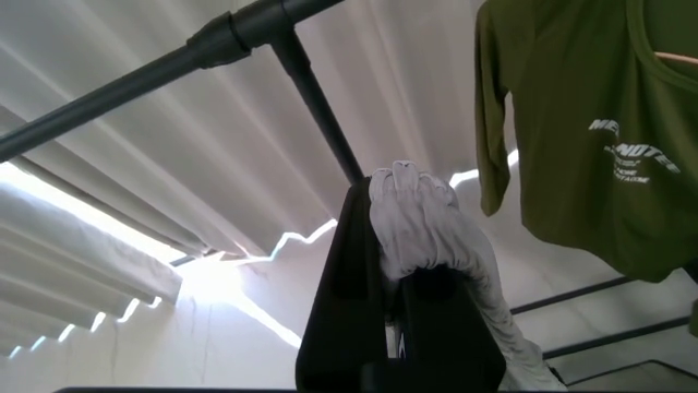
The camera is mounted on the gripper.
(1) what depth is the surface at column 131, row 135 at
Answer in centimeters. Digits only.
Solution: 106.3
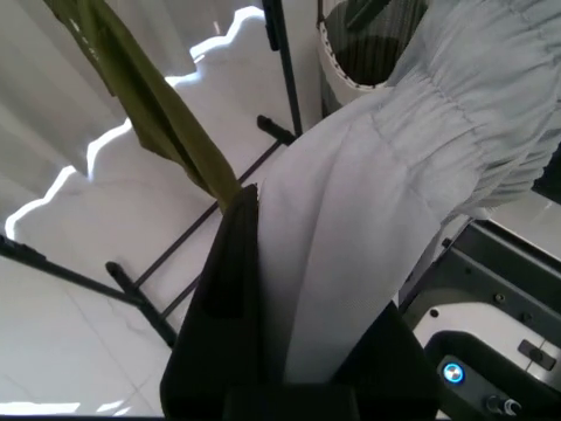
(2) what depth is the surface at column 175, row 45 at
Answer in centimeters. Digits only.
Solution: 146.0
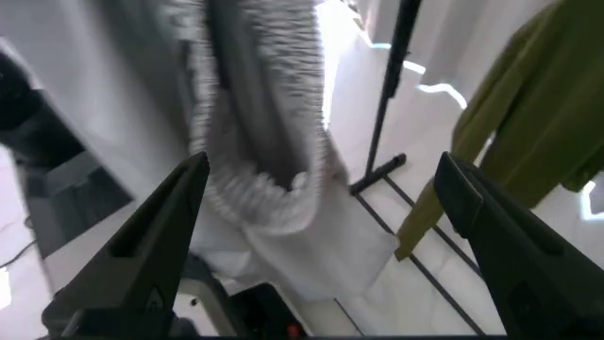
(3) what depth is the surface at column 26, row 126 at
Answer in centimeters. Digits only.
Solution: 36.2
